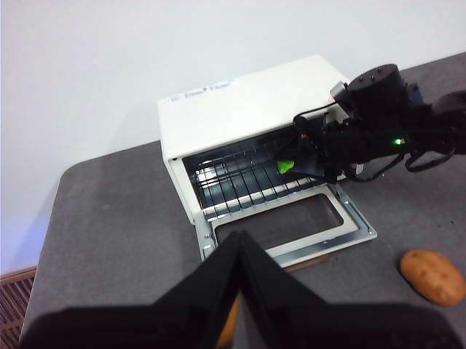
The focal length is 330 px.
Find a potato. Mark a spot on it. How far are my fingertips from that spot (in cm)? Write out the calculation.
Where the fingertips would meet: at (241, 254), depth ≈ 12.3 cm
Potato: at (429, 270), depth ≈ 47.5 cm
Forward = object depth - fingertip depth = 47.5 - 12.3 = 35.2 cm
Right of the fingertips ≈ 27.2 cm
Down from the fingertips ≈ 10.8 cm
Total distance = √(forward² + right² + down²) = √(35.2² + 27.2² + 10.8²) = 45.8 cm
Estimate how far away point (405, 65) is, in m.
0.997
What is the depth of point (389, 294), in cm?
51.3
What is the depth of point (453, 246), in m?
0.552
